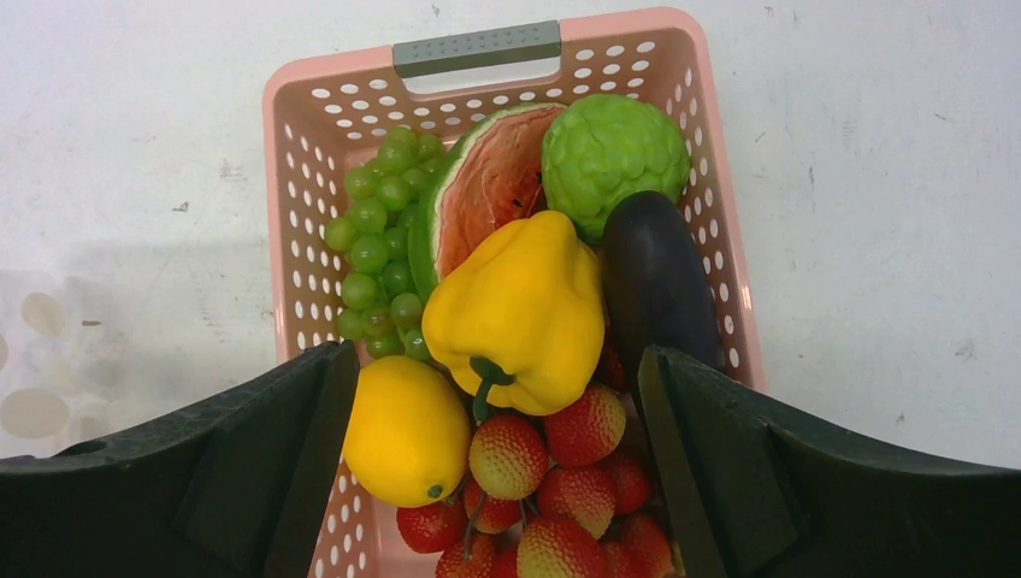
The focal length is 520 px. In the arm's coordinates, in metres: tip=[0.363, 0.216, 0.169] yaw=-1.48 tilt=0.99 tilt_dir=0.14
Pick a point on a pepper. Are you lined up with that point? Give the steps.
Pepper: pixel (512, 318)
Going straight down, the gripper lands at: (507, 351)
Error right in the image ≈ 0.002 m
Error up in the image ≈ 0.012 m
Image right, in the arm's axes = (cos(yaw), sin(yaw)) = (cos(-1.48), sin(-1.48)) = (0.091, -0.996)
Image up, in the arm's axes = (-sin(yaw), cos(yaw)) = (0.996, 0.091)
Move = error right * image right + error up * image up = 0.002 * (0.091, -0.996) + 0.012 * (0.996, 0.091) = (0.012, -0.001) m
Target = tip + move = (0.363, 0.216) + (0.012, -0.001) = (0.375, 0.215) m
Length of the move = sqrt(0.012^2 + (-0.001)^2) = 0.012 m
Lined up (within 0.02 m)? 0.012 < 0.02, so yes
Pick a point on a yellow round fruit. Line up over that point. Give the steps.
Yellow round fruit: pixel (409, 430)
Going straight down, the gripper lands at: (507, 351)
Error right in the image ≈ -0.046 m
Error up in the image ≈ -0.036 m
Image right, in the arm's axes = (cos(yaw), sin(yaw)) = (cos(-1.48), sin(-1.48)) = (0.091, -0.996)
Image up, in the arm's axes = (-sin(yaw), cos(yaw)) = (0.996, 0.091)
Move = error right * image right + error up * image up = -0.046 * (0.091, -0.996) + (-0.036) * (0.996, 0.091) = (-0.040, 0.043) m
Target = tip + move = (0.363, 0.216) + (-0.040, 0.043) = (0.323, 0.259) m
Length of the move = sqrt((-0.040)^2 + 0.043^2) = 0.059 m
Lined up already (within 0.02 m)? 0.059 >= 0.02, so no
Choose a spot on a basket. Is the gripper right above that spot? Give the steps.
Basket: pixel (629, 53)
Going straight down, the gripper lands at: (507, 351)
Error right in the image ≈ 0.056 m
Error up in the image ≈ 0.145 m
Image right, in the arm's axes = (cos(yaw), sin(yaw)) = (cos(-1.48), sin(-1.48)) = (0.091, -0.996)
Image up, in the arm's axes = (-sin(yaw), cos(yaw)) = (0.996, 0.091)
Move = error right * image right + error up * image up = 0.056 * (0.091, -0.996) + 0.145 * (0.996, 0.091) = (0.150, -0.043) m
Target = tip + move = (0.363, 0.216) + (0.150, -0.043) = (0.513, 0.173) m
Length of the move = sqrt(0.150^2 + (-0.043)^2) = 0.156 m
Lined up (within 0.02 m)? 0.156 >= 0.02, so no
